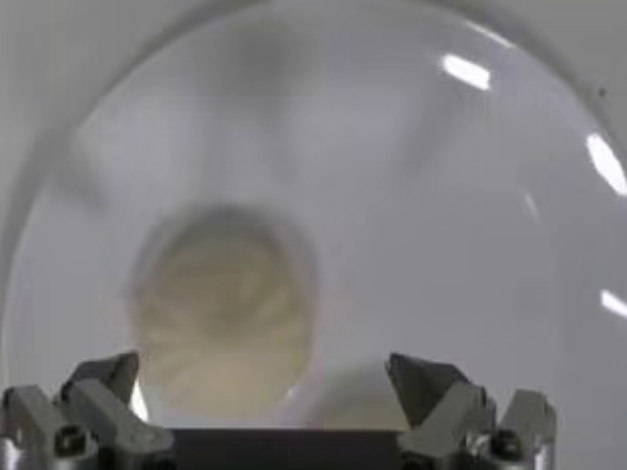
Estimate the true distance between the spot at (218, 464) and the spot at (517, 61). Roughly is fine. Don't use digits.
Twenty-four centimetres.
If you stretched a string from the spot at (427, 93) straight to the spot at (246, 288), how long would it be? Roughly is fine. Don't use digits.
Thirteen centimetres.
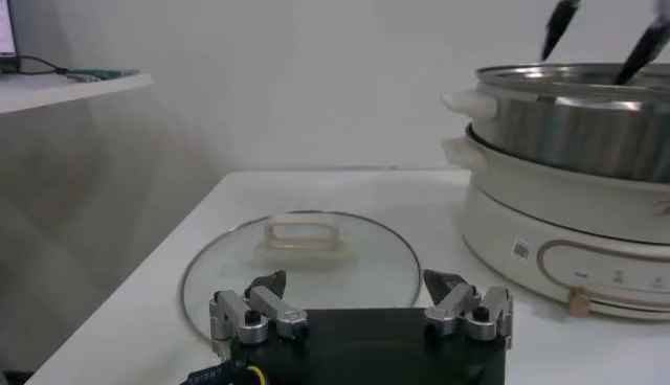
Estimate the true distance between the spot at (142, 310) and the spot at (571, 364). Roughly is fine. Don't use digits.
Forty-two centimetres.
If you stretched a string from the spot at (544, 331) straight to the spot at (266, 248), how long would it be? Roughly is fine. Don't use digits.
Thirty-one centimetres.
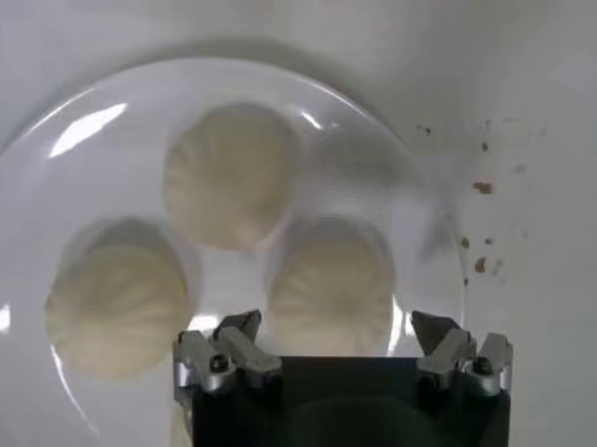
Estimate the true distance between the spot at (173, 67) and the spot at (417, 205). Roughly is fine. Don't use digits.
Seventeen centimetres.
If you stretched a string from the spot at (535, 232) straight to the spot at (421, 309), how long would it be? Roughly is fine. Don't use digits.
Eleven centimetres.
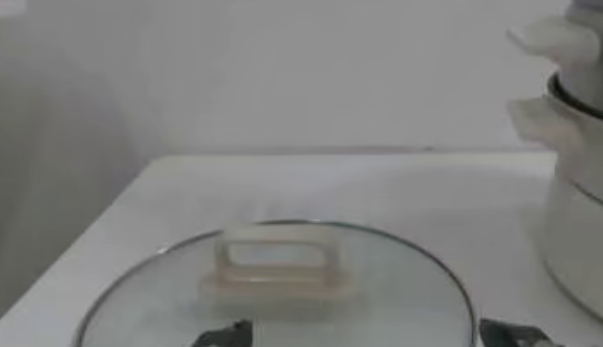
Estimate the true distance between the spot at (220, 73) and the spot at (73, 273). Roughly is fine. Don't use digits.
Thirty-two centimetres.
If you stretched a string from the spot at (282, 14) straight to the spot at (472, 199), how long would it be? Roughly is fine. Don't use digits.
Thirty-one centimetres.
